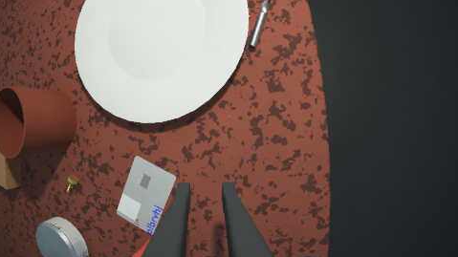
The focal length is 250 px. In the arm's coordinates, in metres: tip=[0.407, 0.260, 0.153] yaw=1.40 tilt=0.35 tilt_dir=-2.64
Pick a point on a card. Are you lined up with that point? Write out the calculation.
Card: at (145, 194)
Spot straight below the gripper: (221, 170)
Offset right in the picture: about -0.087 m
Offset up in the picture: about -0.034 m
Picture right, in the arm's axes = (cos(yaw), sin(yaw)) = (cos(1.40), sin(1.40)) = (0.170, 0.985)
Picture up, in the arm's axes = (-sin(yaw), cos(yaw)) = (-0.985, 0.170)
Move = offset right * picture right + offset up * picture up = -0.087 * (0.170, 0.985) + (-0.034) * (-0.985, 0.170) = (0.019, -0.091) m
New position = tip + move = (0.407, 0.260) + (0.019, -0.091) = (0.426, 0.169) m
Length of the move = sqrt(0.019^2 + (-0.091)^2) = 0.093 m
Lined up (within 0.02 m)? 0.093 >= 0.02, so no
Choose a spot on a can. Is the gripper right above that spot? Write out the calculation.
Can: at (61, 243)
Spot straight below the gripper: (221, 170)
Offset right in the picture: about -0.209 m
Offset up in the picture: about -0.118 m
Picture right, in the arm's axes = (cos(yaw), sin(yaw)) = (cos(1.40), sin(1.40)) = (0.170, 0.985)
Picture up, in the arm's axes = (-sin(yaw), cos(yaw)) = (-0.985, 0.170)
Move = offset right * picture right + offset up * picture up = -0.209 * (0.170, 0.985) + (-0.118) * (-0.985, 0.170) = (0.081, -0.226) m
New position = tip + move = (0.407, 0.260) + (0.081, -0.226) = (0.488, 0.034) m
Length of the move = sqrt(0.081^2 + (-0.226)^2) = 0.240 m
Lined up (within 0.02 m)? 0.240 >= 0.02, so no
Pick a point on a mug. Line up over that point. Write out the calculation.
Mug: at (40, 121)
Spot straight below the gripper: (221, 170)
Offset right in the picture: about -0.189 m
Offset up in the picture: about 0.050 m
Picture right, in the arm's axes = (cos(yaw), sin(yaw)) = (cos(1.40), sin(1.40)) = (0.170, 0.985)
Picture up, in the arm's axes = (-sin(yaw), cos(yaw)) = (-0.985, 0.170)
Move = offset right * picture right + offset up * picture up = -0.189 * (0.170, 0.985) + 0.050 * (-0.985, 0.170) = (-0.081, -0.178) m
New position = tip + move = (0.407, 0.260) + (-0.081, -0.178) = (0.326, 0.082) m
Length of the move = sqrt((-0.081)^2 + (-0.178)^2) = 0.196 m
Already lined up (within 0.02 m)? 0.196 >= 0.02, so no
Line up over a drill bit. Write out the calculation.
Drill bit: at (262, 14)
Spot straight below the gripper: (221, 170)
Offset right in the picture: about 0.046 m
Offset up in the picture: about 0.160 m
Picture right, in the arm's axes = (cos(yaw), sin(yaw)) = (cos(1.40), sin(1.40)) = (0.170, 0.985)
Picture up, in the arm's axes = (-sin(yaw), cos(yaw)) = (-0.985, 0.170)
Move = offset right * picture right + offset up * picture up = 0.046 * (0.170, 0.985) + 0.160 * (-0.985, 0.170) = (-0.150, 0.073) m
New position = tip + move = (0.407, 0.260) + (-0.150, 0.073) = (0.257, 0.333) m
Length of the move = sqrt((-0.150)^2 + 0.073^2) = 0.167 m
Already lined up (within 0.02 m)? 0.167 >= 0.02, so no
